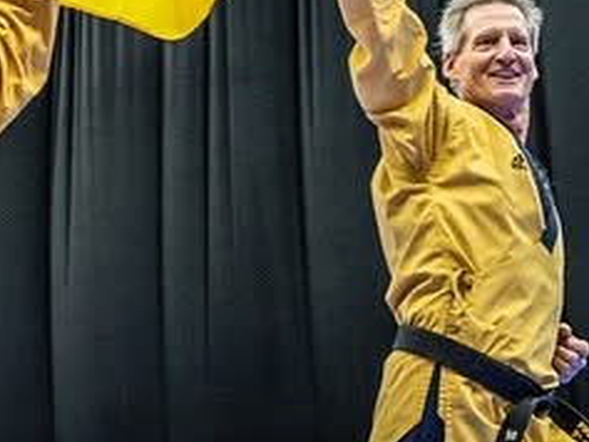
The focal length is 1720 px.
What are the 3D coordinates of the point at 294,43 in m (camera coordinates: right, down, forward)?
(0.00, -0.79, 7.64)

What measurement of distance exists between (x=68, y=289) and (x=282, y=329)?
1.02 metres

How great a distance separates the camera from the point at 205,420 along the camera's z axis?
7177mm

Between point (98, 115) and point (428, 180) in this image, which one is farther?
point (98, 115)

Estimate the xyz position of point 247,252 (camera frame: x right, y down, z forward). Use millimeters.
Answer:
(-202, 133, 7335)

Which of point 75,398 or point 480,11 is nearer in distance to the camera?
point 480,11

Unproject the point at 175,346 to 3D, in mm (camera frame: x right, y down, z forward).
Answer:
(-509, 535, 7311)

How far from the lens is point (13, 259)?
7.72 meters

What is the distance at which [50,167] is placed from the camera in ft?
25.9

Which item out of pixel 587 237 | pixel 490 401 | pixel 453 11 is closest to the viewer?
pixel 490 401

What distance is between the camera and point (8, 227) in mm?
7765

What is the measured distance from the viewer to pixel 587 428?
270 cm

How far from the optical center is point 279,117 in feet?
24.6

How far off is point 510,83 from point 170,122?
4731 millimetres

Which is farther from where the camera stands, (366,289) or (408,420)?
(366,289)

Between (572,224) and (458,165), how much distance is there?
4.17 meters

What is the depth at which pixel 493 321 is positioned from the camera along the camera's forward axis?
105 inches

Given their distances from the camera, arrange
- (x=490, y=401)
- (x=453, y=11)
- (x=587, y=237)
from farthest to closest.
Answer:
1. (x=587, y=237)
2. (x=453, y=11)
3. (x=490, y=401)

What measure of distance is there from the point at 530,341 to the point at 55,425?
196 inches

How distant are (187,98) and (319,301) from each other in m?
1.17

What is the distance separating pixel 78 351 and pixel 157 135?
41.1 inches

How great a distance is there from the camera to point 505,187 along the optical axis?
277cm

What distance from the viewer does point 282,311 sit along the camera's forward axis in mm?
7229
